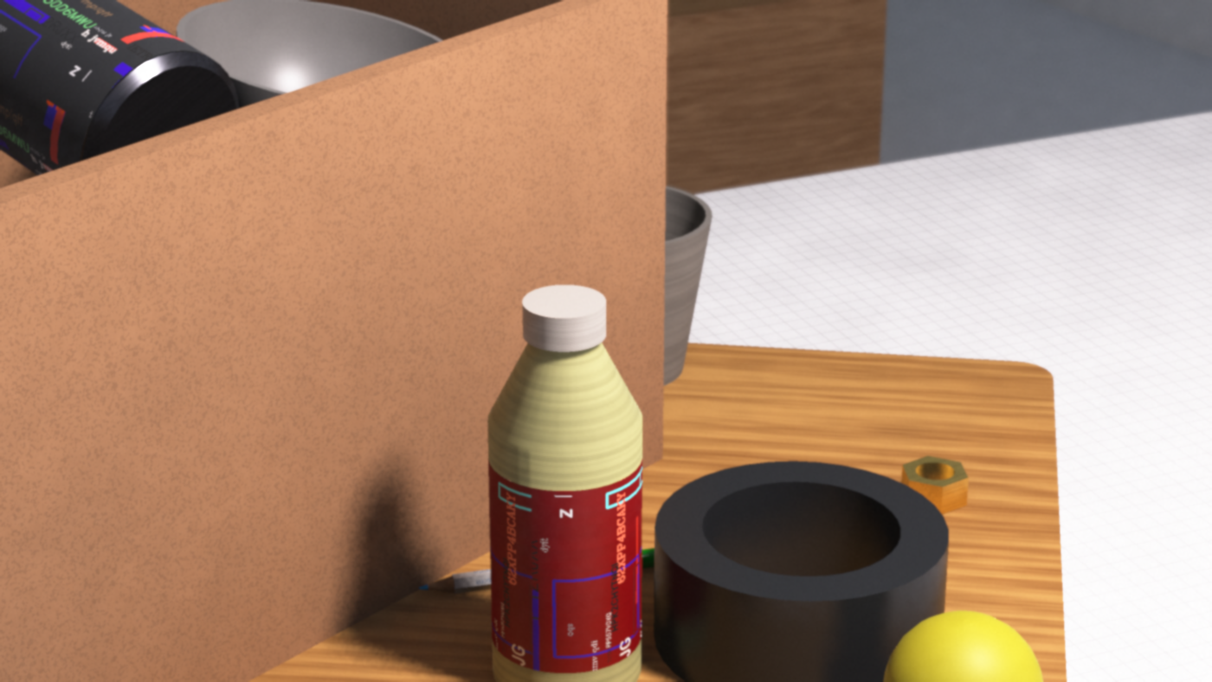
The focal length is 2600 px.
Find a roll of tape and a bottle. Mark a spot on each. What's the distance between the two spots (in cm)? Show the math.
Roll of tape: at (796, 537), depth ≈ 103.9 cm
Bottle: at (565, 502), depth ≈ 93.1 cm
Gap across the image ≈ 9.3 cm
Depth gap = 103.9 - 93.1 = 10.8 cm
Distance = √(gap across the image² + depth gap²) = √(9.3² + 10.8²) = 14.3 cm
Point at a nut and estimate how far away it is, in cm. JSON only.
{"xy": [938, 481], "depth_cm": 110.3}
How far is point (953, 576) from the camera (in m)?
1.056
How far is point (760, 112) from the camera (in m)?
3.294
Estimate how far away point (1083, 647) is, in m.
1.006
